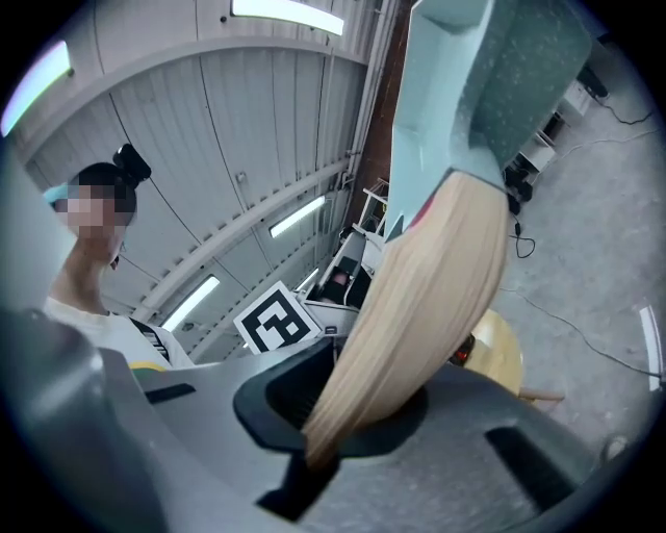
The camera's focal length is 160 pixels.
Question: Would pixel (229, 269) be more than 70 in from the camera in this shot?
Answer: yes

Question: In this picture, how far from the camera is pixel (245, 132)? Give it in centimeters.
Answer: Estimated at 124.4 cm.

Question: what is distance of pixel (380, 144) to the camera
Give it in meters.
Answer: It's about 2.487 m away.

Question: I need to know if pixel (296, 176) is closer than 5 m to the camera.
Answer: yes

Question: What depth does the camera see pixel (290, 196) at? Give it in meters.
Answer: Maybe 2.326 m.

